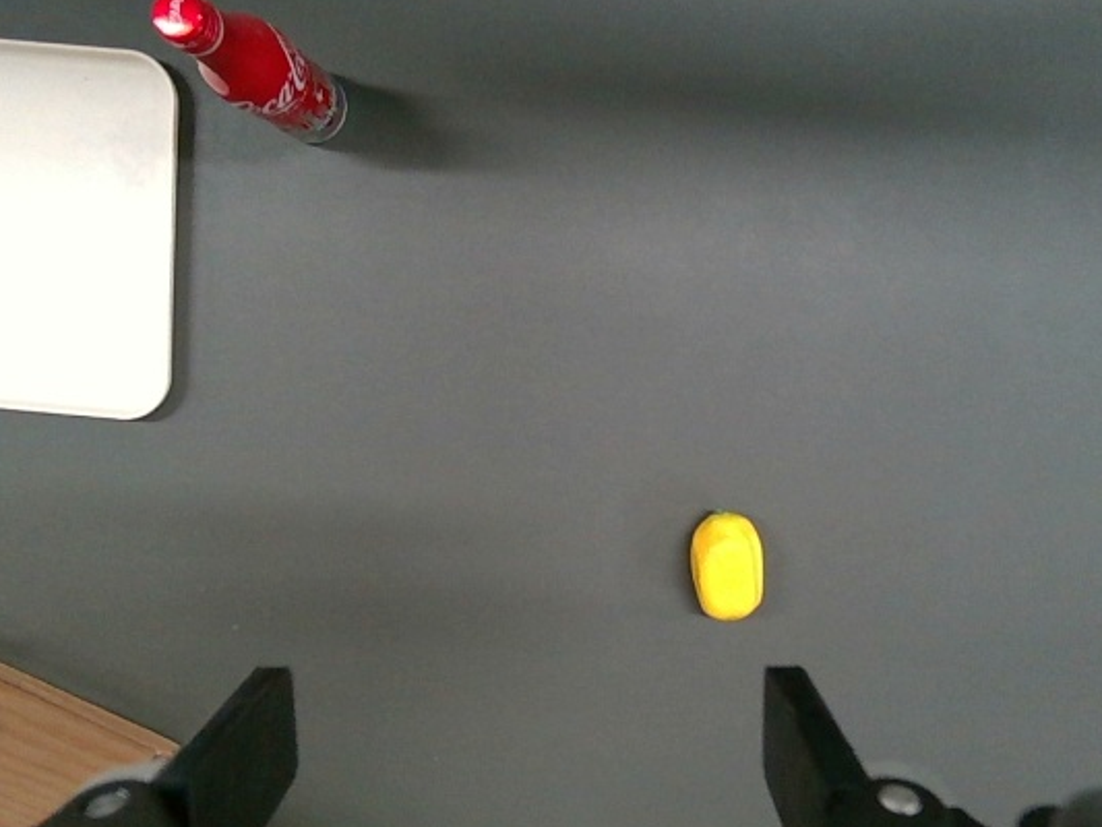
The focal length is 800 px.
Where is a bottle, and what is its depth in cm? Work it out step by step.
Pixel: (271, 73)
Opposite edges: (228, 101), (268, 24)
Size in pixels = sqrt((268 - 228)**2 + (101 - 24)**2) = 87 px
True size ~ 5.0 cm
Depth = focal length * true size / size in pixels = 800 * 5.0 / 87 = 46.0 cm
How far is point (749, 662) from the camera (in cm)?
61.5
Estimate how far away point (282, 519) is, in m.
0.608
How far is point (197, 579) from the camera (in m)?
0.614
